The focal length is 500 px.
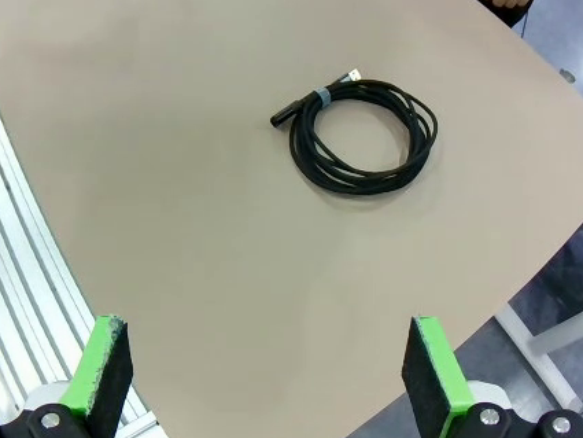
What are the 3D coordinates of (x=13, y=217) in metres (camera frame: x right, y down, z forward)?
(-0.356, 0.000, 0.569)

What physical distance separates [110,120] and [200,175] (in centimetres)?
11.7

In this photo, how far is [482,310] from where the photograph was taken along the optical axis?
1.364 feet

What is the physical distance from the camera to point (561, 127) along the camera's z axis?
52.0cm

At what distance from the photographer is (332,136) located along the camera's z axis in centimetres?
48.2

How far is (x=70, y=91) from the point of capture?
485 mm

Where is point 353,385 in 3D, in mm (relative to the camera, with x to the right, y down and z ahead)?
(50, 132, 380)

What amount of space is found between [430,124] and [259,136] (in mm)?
179

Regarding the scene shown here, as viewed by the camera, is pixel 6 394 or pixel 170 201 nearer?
pixel 170 201

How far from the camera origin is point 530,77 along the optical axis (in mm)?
549

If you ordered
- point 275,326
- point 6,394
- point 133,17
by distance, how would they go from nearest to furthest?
point 275,326, point 6,394, point 133,17

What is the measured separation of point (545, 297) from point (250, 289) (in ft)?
4.24

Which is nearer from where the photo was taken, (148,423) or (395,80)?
(148,423)

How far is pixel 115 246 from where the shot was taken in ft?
1.36

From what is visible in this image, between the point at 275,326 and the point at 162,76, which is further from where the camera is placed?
the point at 162,76

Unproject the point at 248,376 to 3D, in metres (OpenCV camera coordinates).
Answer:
(-0.032, 0.124, 0.376)

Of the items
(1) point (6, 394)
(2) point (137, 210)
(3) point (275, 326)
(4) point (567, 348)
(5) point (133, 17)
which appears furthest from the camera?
(4) point (567, 348)

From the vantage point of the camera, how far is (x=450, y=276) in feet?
1.40

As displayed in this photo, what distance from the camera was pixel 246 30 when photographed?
54.0cm

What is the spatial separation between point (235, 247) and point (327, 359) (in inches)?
4.79

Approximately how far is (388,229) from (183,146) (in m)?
0.21

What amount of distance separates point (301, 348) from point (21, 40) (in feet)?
1.58

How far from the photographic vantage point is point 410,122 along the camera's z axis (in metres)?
0.48
